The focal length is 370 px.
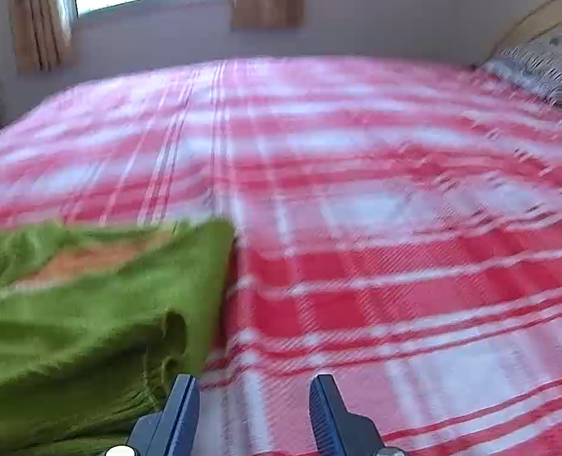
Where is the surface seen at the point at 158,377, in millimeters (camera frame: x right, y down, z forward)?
(-56, 68, 155)

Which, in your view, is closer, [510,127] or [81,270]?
[81,270]

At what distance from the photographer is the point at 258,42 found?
195.3 cm

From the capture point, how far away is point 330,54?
200.6cm

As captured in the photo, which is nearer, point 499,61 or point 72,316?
point 72,316

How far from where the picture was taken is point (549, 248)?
0.263m

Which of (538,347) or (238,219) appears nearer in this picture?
(538,347)

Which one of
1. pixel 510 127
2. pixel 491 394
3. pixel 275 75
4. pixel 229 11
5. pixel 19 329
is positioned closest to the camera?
pixel 491 394

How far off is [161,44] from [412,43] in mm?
1453

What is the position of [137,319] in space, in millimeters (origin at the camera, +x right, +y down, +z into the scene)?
(-69, 43, 166)

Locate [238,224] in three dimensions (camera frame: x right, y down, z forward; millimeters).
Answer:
(-31, -3, 276)

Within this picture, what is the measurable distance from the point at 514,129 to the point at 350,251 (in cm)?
51.5

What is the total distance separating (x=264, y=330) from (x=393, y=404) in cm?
7.9

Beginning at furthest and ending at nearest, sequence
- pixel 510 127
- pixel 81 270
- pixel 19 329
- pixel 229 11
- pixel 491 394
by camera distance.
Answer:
1. pixel 229 11
2. pixel 510 127
3. pixel 81 270
4. pixel 19 329
5. pixel 491 394

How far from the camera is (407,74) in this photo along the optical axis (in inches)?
38.16

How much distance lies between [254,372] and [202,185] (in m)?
0.218

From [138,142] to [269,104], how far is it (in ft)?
0.773

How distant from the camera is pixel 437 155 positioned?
0.415 m

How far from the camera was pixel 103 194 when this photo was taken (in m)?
0.362

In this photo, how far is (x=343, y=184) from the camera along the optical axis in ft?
1.149

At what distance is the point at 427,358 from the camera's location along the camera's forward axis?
18.0 cm

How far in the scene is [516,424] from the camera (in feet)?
0.453

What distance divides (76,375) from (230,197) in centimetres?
19.8
